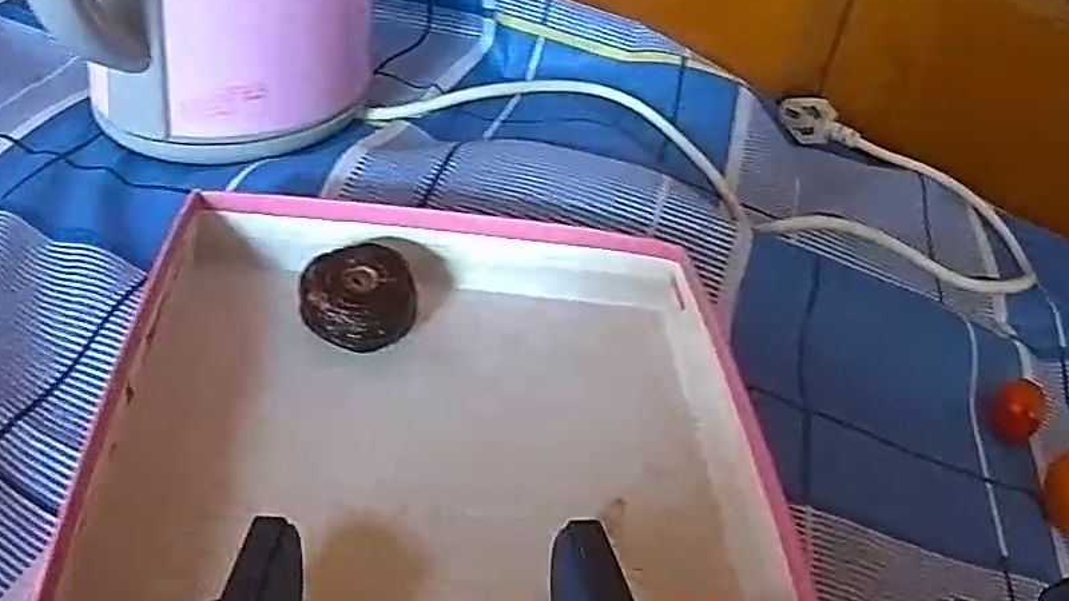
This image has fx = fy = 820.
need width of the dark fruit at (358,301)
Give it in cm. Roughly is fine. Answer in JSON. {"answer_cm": 4}
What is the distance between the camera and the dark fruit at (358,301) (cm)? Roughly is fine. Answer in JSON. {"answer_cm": 26}
